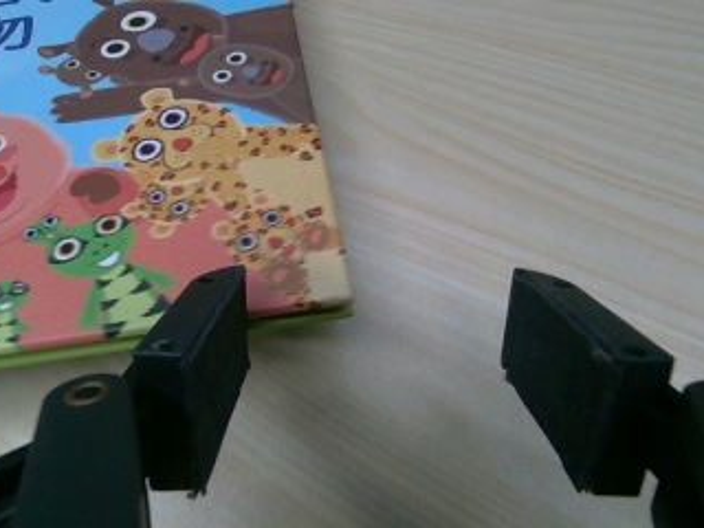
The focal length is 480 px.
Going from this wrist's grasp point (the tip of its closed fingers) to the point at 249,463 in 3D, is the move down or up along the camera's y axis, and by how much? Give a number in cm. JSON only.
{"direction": "down", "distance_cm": 4.1}

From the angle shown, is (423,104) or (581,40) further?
(581,40)

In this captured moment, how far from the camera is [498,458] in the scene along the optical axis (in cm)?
11.4

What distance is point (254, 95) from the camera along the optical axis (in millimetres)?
150

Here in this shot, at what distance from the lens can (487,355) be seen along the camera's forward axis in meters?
0.13

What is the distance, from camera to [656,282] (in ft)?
0.46

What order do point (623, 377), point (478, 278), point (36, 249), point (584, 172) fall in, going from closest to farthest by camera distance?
1. point (623, 377)
2. point (36, 249)
3. point (478, 278)
4. point (584, 172)

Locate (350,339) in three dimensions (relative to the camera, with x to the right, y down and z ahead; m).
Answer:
(0.000, 0.021, 0.130)

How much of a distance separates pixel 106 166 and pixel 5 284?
0.04 meters

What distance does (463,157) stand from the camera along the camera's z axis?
16.5 cm

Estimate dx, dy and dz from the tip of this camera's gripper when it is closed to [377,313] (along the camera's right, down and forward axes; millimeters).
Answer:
(4, 7, 21)

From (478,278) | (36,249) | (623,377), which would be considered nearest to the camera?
(623,377)

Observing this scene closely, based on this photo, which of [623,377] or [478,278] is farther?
[478,278]

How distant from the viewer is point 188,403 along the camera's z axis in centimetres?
6.5

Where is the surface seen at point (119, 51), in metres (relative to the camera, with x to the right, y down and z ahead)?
(-0.079, -0.073, 0.159)

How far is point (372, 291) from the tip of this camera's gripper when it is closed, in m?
0.03

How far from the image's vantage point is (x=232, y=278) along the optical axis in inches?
3.45

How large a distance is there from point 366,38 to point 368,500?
0.572 ft

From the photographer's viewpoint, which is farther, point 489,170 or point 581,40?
point 581,40

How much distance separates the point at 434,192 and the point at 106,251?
0.325 ft

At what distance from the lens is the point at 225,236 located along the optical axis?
113mm

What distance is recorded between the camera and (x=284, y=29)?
16.9cm

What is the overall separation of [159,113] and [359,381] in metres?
0.10

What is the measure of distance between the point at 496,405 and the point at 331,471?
4.4 cm

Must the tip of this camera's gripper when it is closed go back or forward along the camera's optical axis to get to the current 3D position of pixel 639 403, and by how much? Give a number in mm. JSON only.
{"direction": "back", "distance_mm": 48}

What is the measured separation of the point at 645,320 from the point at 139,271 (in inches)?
5.15

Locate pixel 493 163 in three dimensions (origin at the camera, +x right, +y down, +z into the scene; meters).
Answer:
(0.048, -0.034, 0.164)
